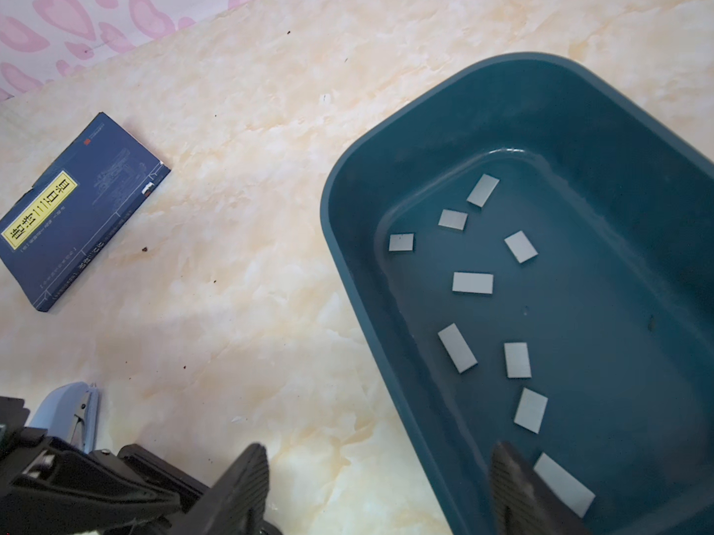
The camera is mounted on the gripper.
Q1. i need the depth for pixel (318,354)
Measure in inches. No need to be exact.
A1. It's 9 in away.

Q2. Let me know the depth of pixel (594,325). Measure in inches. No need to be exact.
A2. 7 in.

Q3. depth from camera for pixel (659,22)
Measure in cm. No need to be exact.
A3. 24 cm or so.

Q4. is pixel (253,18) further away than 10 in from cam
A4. Yes

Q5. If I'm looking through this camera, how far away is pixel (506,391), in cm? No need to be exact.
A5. Estimated at 18 cm.

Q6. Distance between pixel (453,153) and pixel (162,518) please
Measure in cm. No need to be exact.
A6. About 28 cm, straight-line.

